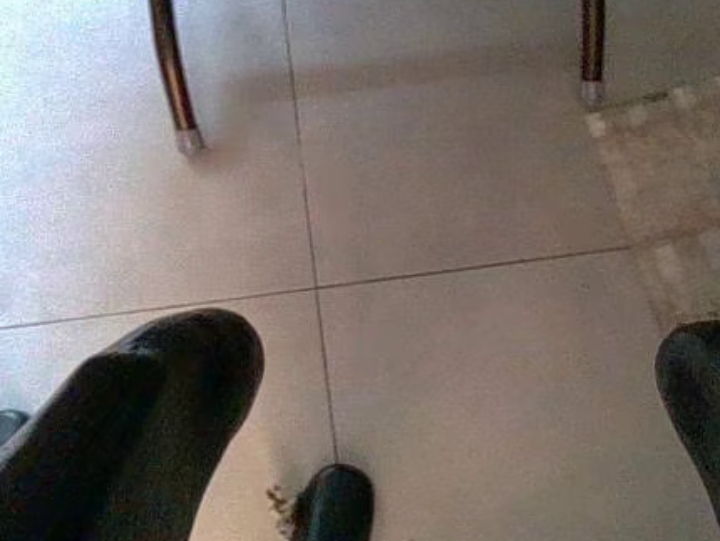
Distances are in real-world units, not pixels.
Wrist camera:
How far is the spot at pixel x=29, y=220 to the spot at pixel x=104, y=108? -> about 14 centimetres
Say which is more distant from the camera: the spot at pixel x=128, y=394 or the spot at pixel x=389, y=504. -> the spot at pixel x=389, y=504
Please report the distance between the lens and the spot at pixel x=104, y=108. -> about 73 centimetres
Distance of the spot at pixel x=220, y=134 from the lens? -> about 72 centimetres
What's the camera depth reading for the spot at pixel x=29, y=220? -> about 72 centimetres
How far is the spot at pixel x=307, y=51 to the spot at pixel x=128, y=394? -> about 70 centimetres
